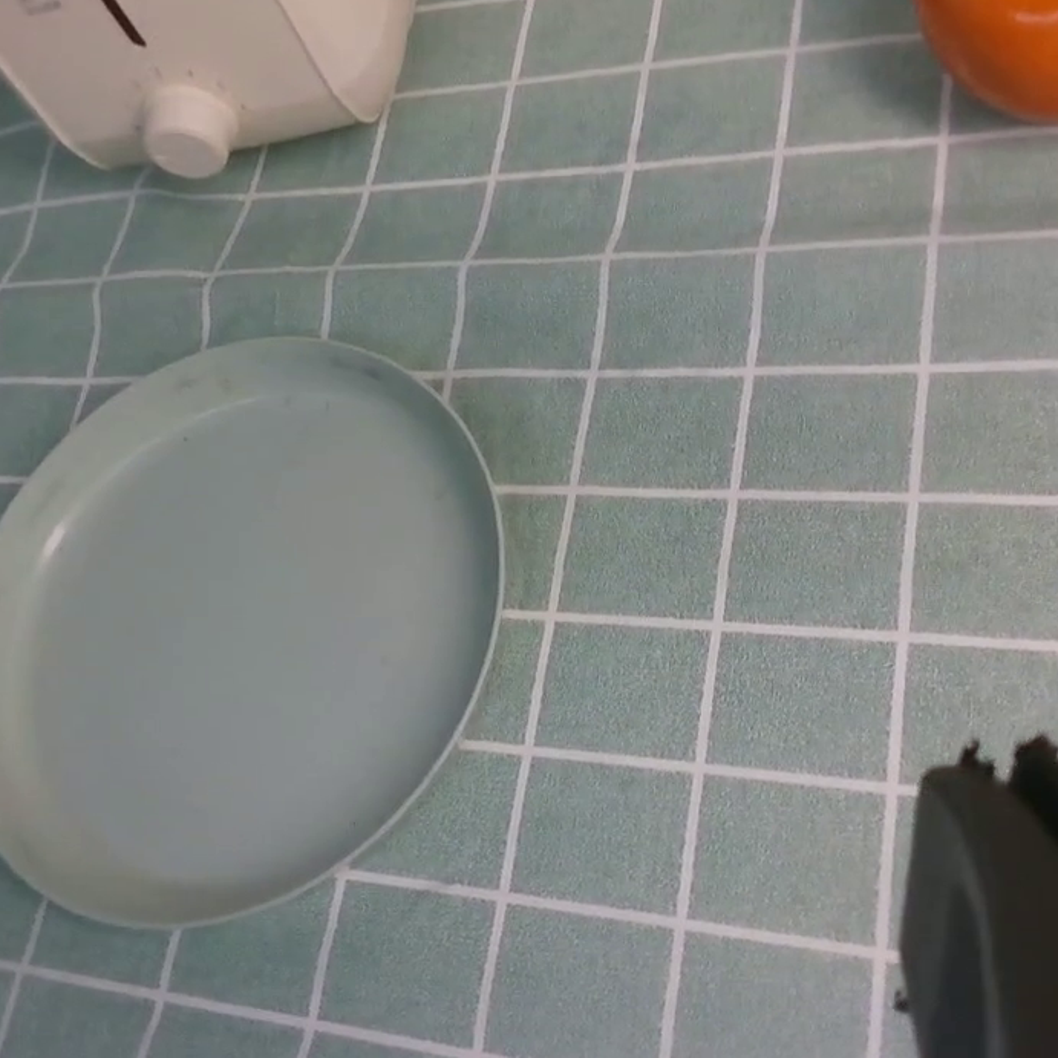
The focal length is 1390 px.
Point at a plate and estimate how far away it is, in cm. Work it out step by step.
Position in the image: (227, 639)
Edge pixels: (24, 878), (426, 389)
Size in the image = √((426 − 24)² + (878 − 389)²) = 633 px
Physical size ≈ 19.5 cm
Distance = focal length × physical size / size in the image = 1390 × 19.5 / 633 = 42.8 cm
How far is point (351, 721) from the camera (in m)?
0.42
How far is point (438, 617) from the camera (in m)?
0.42
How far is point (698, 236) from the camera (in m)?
0.44
